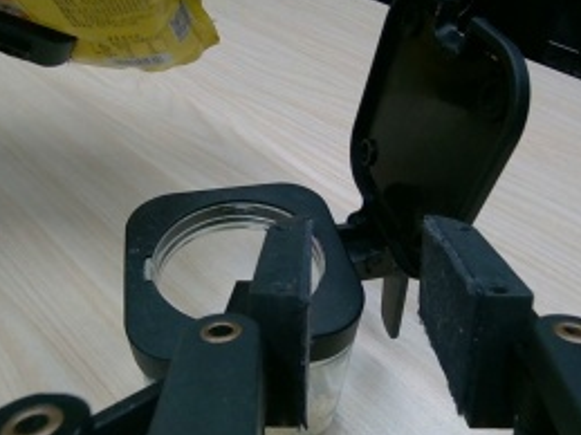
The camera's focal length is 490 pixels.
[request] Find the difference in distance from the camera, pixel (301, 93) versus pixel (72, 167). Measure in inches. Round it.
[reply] 4
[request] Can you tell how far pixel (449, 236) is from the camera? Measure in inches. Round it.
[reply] 4
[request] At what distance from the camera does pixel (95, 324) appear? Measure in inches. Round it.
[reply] 9
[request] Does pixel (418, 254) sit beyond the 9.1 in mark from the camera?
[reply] no
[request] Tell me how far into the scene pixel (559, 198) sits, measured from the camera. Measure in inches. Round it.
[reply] 13
